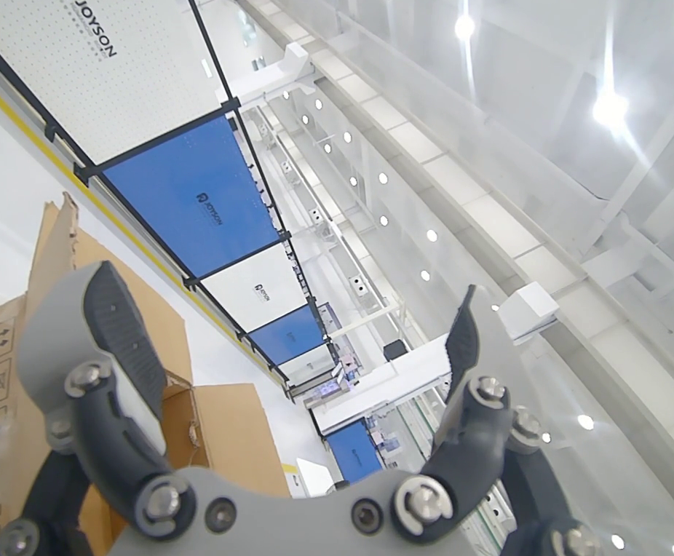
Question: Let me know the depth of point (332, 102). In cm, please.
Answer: 749.1 cm

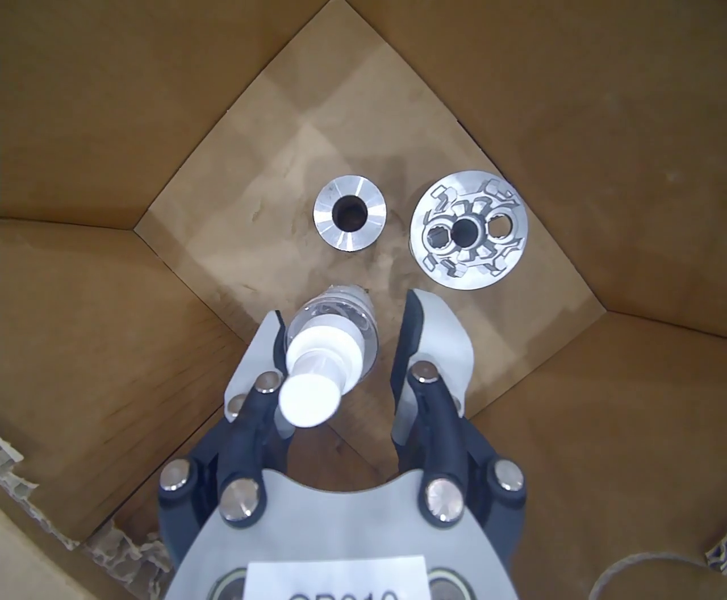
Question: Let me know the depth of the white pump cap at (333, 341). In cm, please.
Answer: 8.4 cm

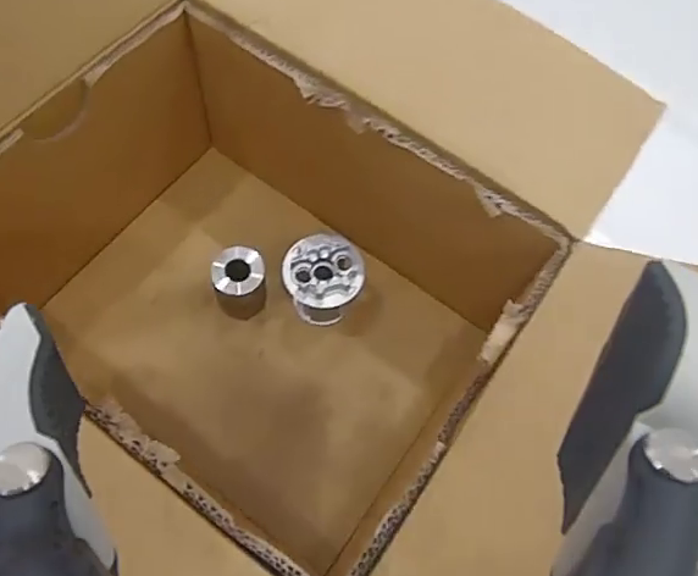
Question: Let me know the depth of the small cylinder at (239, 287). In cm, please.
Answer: 41.3 cm

